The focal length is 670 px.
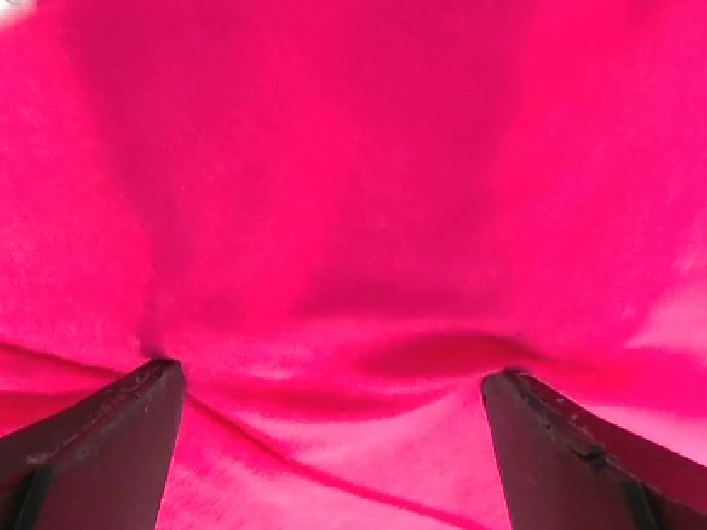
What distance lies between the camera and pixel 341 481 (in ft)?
0.55

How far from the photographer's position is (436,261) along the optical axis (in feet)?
0.42

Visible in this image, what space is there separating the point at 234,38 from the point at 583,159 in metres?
0.06

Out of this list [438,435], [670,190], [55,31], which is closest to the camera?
[55,31]

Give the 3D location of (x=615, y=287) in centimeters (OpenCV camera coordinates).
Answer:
(5.2, 0.4, 13.2)

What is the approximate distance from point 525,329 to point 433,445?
1.71 inches

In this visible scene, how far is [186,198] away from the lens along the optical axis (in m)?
0.12

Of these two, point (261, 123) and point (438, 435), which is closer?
point (261, 123)

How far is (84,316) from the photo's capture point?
13.1cm

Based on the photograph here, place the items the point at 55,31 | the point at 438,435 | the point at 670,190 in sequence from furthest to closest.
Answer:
the point at 438,435 → the point at 670,190 → the point at 55,31

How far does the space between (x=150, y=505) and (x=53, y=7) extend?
0.291 ft

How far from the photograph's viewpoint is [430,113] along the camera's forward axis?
0.11 m

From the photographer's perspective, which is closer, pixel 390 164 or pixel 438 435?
pixel 390 164

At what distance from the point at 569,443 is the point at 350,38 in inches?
2.81

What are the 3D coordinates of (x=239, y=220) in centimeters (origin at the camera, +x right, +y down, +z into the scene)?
(-2.1, -0.8, 12.2)

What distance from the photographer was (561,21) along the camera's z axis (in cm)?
10.7

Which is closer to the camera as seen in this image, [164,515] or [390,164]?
[390,164]

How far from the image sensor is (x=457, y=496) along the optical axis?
17.4 centimetres

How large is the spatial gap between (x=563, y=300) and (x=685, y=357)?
34 mm

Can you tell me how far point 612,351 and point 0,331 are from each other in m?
0.12

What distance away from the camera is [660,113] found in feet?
0.39

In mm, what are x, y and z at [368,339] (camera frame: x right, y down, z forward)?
(3, 15, 132)

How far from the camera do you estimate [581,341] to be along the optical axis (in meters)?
0.14
